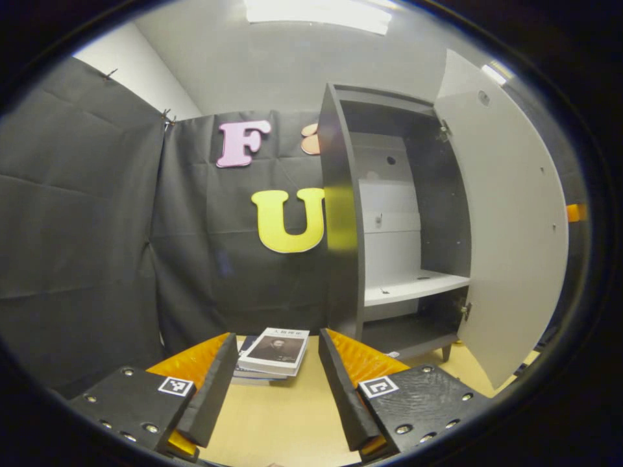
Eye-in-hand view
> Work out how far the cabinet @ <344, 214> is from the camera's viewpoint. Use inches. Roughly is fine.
20 inches
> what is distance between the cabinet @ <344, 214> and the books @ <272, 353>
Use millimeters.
495 millimeters
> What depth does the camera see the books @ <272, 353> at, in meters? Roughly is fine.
0.51 meters
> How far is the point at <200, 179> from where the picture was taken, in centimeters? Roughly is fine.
90 centimeters
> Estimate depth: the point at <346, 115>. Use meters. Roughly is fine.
0.62 meters
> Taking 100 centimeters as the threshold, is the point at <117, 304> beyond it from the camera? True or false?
false
